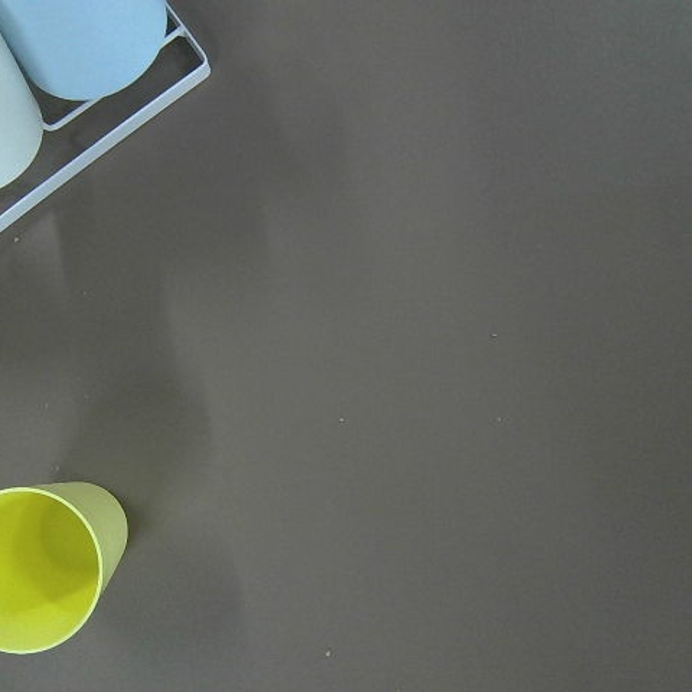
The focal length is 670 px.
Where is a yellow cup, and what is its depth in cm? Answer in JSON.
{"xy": [25, 570], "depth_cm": 35.8}
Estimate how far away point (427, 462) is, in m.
0.384
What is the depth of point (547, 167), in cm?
39.1
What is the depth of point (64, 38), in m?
0.281
